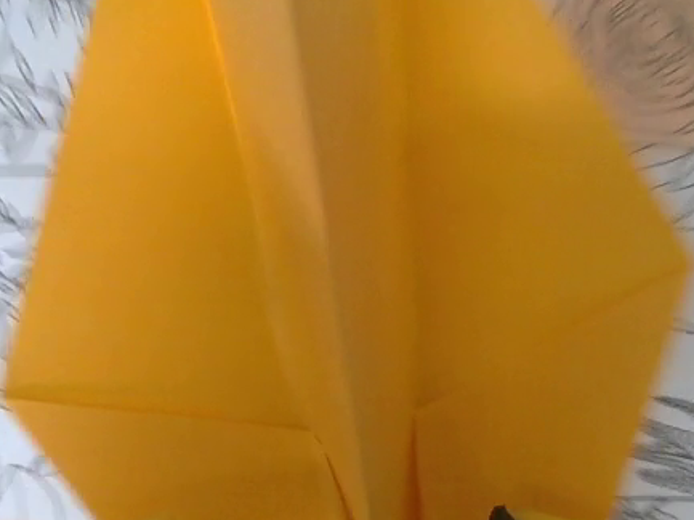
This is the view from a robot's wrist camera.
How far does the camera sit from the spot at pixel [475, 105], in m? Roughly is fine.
0.11

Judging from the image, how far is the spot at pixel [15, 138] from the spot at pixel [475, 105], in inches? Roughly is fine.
4

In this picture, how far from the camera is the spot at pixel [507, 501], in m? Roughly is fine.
0.10

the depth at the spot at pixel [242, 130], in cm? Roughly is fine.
12

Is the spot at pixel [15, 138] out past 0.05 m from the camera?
yep

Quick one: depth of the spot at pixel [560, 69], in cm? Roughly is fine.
12

